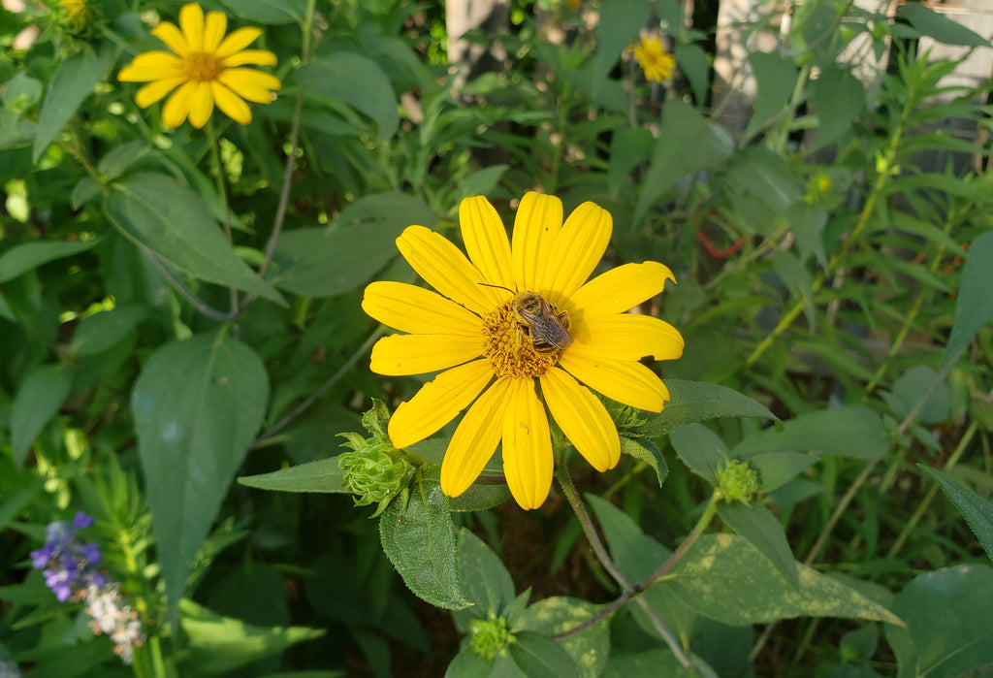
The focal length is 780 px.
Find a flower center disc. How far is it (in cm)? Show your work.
Location: (513, 345)
Endpoints: (486, 314), (539, 375)
Apparent size = sqrt((539 - 486)^2 + (375 - 314)^2) = 81 px
Real size: about 1.7 cm
Depth = focal length * real size / apparent size = 780 * 1.7 / 81 = 16.4 cm
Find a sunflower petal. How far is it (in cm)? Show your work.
Location: (527, 446)
Endpoints: (523, 379), (531, 507)
Apparent size = sqrt((531 - 523)^2 + (507 - 379)^2) = 128 px
Real size: about 2.4 cm
Depth = focal length * real size / apparent size = 780 * 2.4 / 128 = 14.6 cm
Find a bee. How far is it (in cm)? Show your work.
Location: (539, 322)
Endpoints: (485, 283), (565, 346)
Apparent size = sqrt((565 - 485)^2 + (346 - 283)^2) = 102 px
Real size: about 2.0 cm
Depth = focal length * real size / apparent size = 780 * 2.0 / 102 = 15.3 cm
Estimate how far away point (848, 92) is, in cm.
26.4
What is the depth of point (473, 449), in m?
0.147
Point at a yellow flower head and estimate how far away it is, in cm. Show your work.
Location: (521, 341)
Endpoints: (374, 371), (672, 279)
Apparent size = sqrt((672 - 374)^2 + (371 - 279)^2) = 312 px
Real size: about 6.3 cm
Depth = focal length * real size / apparent size = 780 * 6.3 / 312 = 15.8 cm
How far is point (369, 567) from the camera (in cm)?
32.8
